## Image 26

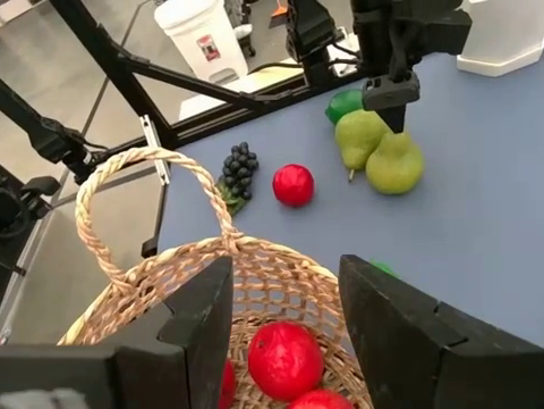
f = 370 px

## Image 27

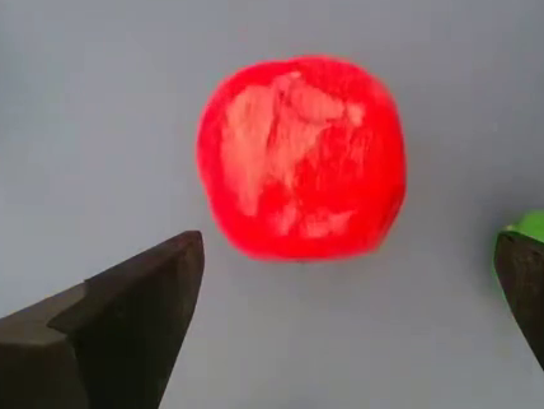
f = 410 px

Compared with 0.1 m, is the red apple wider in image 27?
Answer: Nope.
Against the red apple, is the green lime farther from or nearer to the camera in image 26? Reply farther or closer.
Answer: Farther.
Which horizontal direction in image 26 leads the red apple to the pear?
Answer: Right.
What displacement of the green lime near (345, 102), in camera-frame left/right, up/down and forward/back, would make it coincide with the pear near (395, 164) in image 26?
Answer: Right: 0.038 m, then down: 0.118 m, then back: 0.122 m.
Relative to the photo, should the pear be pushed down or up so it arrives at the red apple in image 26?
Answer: Down.
